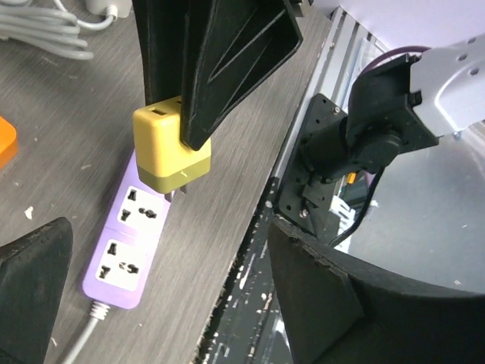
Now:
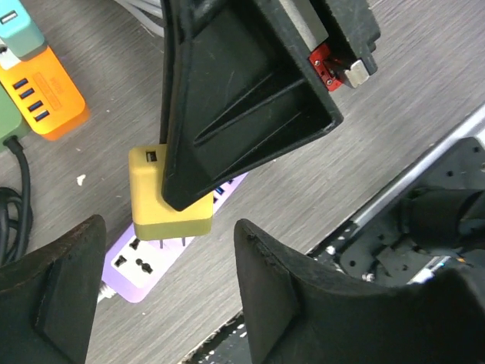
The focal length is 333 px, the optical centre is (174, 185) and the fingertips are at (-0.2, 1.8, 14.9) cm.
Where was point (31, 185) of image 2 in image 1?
out of view
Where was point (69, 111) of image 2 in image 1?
[1, 140]
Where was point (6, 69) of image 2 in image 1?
out of view
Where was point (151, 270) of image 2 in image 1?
[137, 269]
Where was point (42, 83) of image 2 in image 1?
out of view
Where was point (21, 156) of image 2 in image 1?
out of view
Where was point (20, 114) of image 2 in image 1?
out of view
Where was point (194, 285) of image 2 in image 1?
[177, 276]
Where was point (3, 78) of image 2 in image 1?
out of view
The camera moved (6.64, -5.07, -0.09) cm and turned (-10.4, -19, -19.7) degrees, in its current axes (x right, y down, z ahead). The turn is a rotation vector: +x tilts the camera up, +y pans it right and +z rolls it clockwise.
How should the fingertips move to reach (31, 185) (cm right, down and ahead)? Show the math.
Match in image 1: out of view, so can't triangulate
Depth ~ 29.7 cm
Right of the camera = (x - centre x) * depth / focal length = (31 - 174) * 29.7 / 333 = -12.8 cm
Down from the camera = (y - centre y) * depth / focal length = (185 - 185) * 29.7 / 333 = 0.0 cm
Offset = (right, down, depth) - fingertips = (-12.8, 0.0, 29.7) - (-0.2, 1.8, 14.9) = (-12.6, -1.8, 14.8) cm
Between the fingers? no
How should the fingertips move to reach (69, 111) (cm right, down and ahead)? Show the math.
Match in image 1: (1, 140)
Lens distortion: small
Without the rotation = (1, 140) rotated by (10.4, 19, 19.7) degrees = (151, 49)
Disparity in x = 151 - 69 = 82 px
Pixels from centre = 151 - 174 = -23 px
Depth = (focal length * move right - pixels from centre * move ahead) / disparity = (333 * 6.64 - (-23) * (-0.09)) / 82 = (2211.12 - 2.07) / 82 = 2209.05 / 82 = 26.9 cm
Right of the camera = (x - centre x) * depth / focal length = (69 - 174) * 26.9 / 333 = -8.5 cm
Down from the camera = (y - centre y) * depth / focal length = (111 - 185) * 26.9 / 333 = -6.0 cm
Offset = (right, down, depth) - fingertips = (-8.5, -6.0, 26.9) - (-0.2, 1.8, 14.9) = (-8.3, -7.8, 12.0) cm
Between the fingers? no
